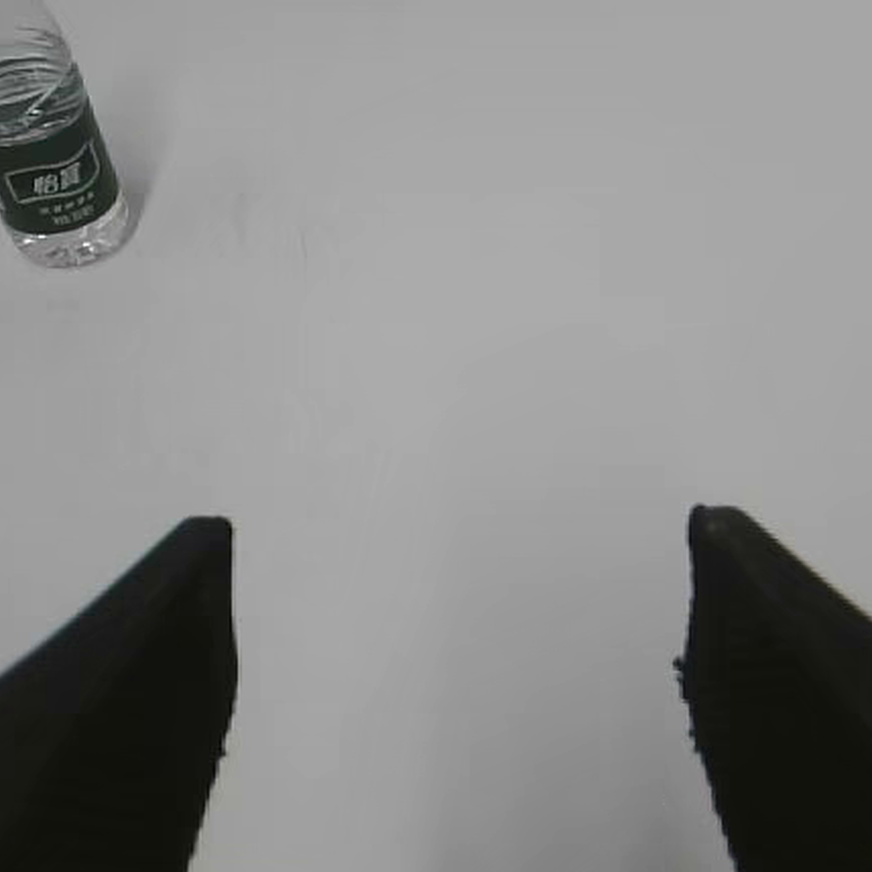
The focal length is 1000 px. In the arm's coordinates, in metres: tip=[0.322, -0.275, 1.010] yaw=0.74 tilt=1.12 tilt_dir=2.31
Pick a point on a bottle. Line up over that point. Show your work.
Bottle: at (35, 139)
Where the gripper would land: below the image
Gap right in the image ≈ -0.177 m
Gap up in the image ≈ 0.303 m
Image right, in the arm's axes = (cos(yaw), sin(yaw)) = (cos(0.74), sin(0.74)) = (0.738, 0.674)
Image up, in the arm's axes = (-sin(yaw), cos(yaw)) = (-0.674, 0.738)
Move = gap right × image right + gap up × image up = -0.177 × (0.738, 0.674) + 0.303 × (-0.674, 0.738) = (-0.335, 0.104) m
Goal = tip + move = (0.322, -0.275) + (-0.335, 0.104) = (-0.013, -0.171) m
Distance to move = √((-0.335)² + 0.104²) = 0.351 m
Lined up already (within 0.02 m)? 0.351 ≥ 0.02, so no
